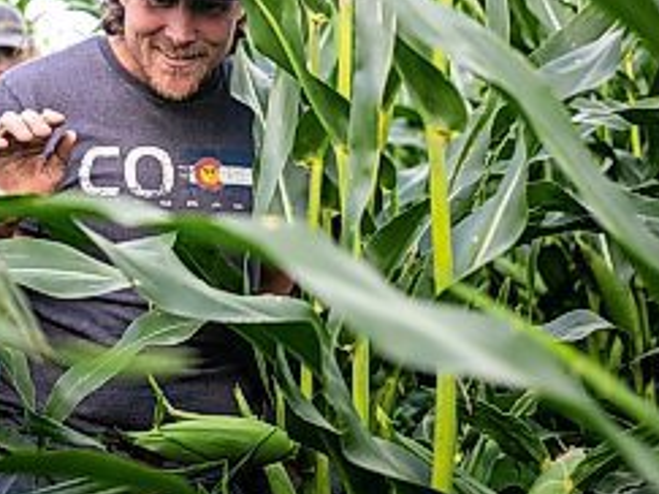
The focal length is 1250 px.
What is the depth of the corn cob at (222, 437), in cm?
109.6
